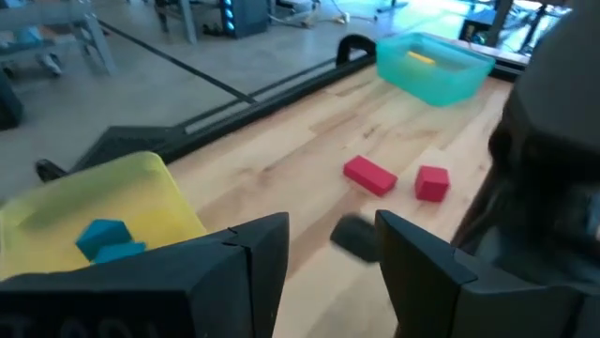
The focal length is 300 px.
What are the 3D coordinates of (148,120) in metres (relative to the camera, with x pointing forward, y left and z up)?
(2.051, 1.049, 0.350)

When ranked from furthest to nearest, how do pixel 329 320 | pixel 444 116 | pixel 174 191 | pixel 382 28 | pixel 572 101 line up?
pixel 382 28
pixel 444 116
pixel 174 191
pixel 329 320
pixel 572 101

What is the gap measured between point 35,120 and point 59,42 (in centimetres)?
84.3

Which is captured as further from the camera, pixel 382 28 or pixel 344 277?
pixel 382 28

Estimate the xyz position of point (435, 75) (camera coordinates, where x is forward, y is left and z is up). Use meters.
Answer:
(0.500, -0.219, 0.160)

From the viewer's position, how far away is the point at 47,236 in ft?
0.922

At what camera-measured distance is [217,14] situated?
328.8 centimetres

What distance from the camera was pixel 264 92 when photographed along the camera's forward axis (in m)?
2.345

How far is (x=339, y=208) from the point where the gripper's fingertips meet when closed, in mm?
239

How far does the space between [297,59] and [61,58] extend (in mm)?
2189

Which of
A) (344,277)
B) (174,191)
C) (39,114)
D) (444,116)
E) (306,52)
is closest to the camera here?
(344,277)

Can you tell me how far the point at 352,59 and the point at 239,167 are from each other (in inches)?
17.12

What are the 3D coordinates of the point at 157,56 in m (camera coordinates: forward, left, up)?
(2.881, 1.396, 1.101)

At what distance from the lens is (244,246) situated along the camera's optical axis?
6.9 cm

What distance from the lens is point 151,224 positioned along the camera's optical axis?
0.318 metres

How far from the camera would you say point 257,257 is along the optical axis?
6.9cm

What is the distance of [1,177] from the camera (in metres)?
1.603

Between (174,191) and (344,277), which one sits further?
(174,191)

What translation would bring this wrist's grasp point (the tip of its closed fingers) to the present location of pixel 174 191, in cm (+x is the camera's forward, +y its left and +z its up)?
(19.8, 14.0, 0.0)

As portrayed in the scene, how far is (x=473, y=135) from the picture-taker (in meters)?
0.463

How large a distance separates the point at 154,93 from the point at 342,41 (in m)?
2.082

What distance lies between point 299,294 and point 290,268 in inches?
1.06

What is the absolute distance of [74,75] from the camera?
2.536 meters

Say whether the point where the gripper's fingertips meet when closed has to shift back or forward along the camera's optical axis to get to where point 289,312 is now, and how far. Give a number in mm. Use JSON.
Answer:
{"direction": "forward", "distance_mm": 146}

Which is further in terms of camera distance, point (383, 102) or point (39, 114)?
point (39, 114)

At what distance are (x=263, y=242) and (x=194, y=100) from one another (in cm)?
238.2

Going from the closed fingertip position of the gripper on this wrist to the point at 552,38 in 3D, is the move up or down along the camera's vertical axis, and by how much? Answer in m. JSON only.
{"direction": "up", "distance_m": 0.069}
